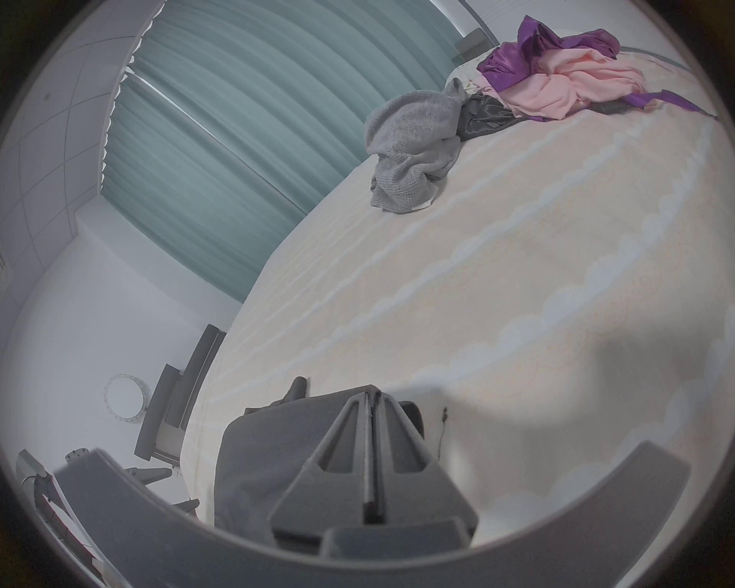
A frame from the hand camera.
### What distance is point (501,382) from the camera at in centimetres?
about 7.9 centimetres

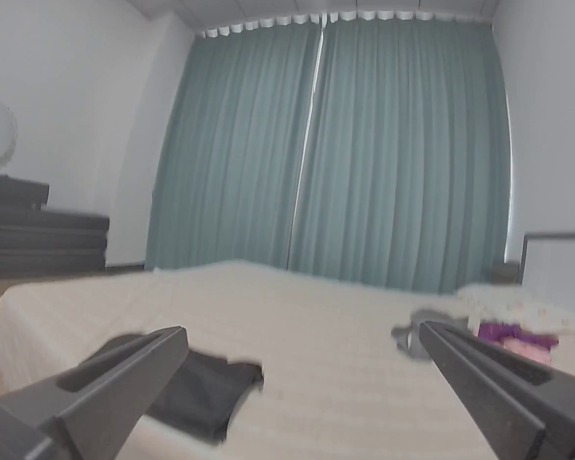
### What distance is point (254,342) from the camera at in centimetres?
about 66.8 centimetres

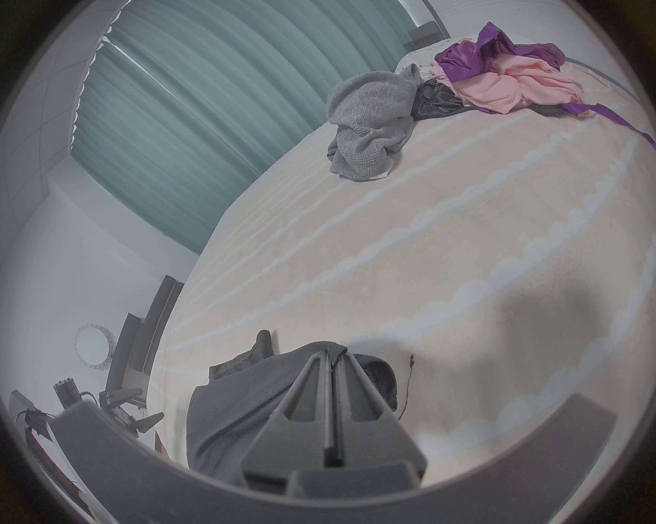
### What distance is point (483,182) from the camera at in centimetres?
about 12.0 centimetres

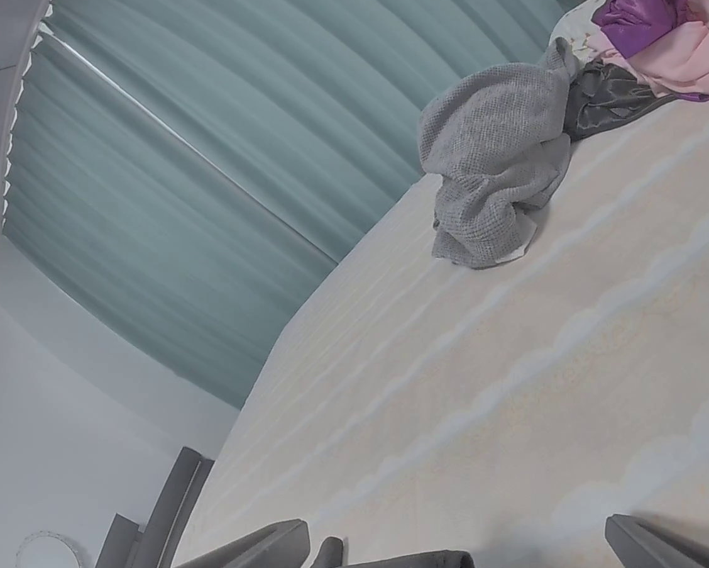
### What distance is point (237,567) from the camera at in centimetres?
about 5.5 centimetres

